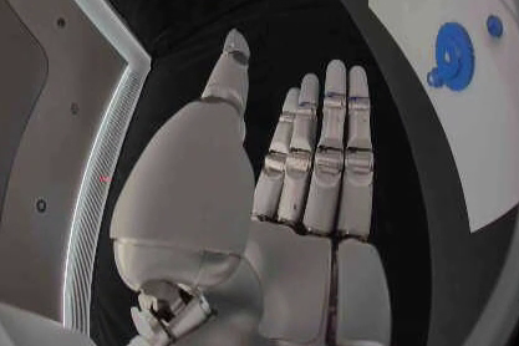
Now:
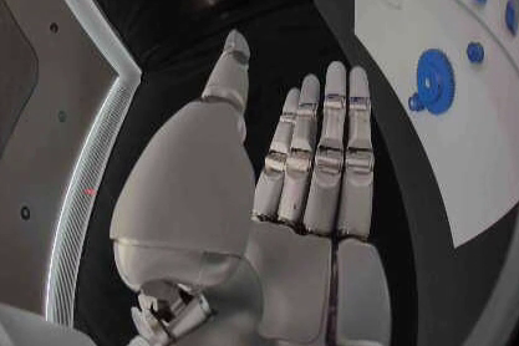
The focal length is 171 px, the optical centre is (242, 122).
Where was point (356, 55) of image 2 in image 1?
[372, 30]
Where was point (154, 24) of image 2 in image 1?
[162, 10]
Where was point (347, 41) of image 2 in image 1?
[362, 17]
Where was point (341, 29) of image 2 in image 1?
[355, 4]
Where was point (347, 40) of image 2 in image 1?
[362, 15]
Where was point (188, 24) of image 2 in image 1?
[196, 7]
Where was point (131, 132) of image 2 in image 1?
[143, 119]
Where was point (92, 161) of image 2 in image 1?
[106, 150]
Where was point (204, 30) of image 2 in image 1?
[213, 12]
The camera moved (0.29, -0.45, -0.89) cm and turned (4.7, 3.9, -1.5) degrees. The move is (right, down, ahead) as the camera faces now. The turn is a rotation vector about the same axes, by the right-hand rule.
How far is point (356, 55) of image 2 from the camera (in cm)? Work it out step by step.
Match in image 1: (372, 30)
Lens distortion: too large to triangulate
Estimated depth: about 31.9 cm
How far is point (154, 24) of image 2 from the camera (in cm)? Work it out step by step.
Match in image 1: (162, 10)
Lens distortion: too large to triangulate
Estimated depth: about 118.7 cm
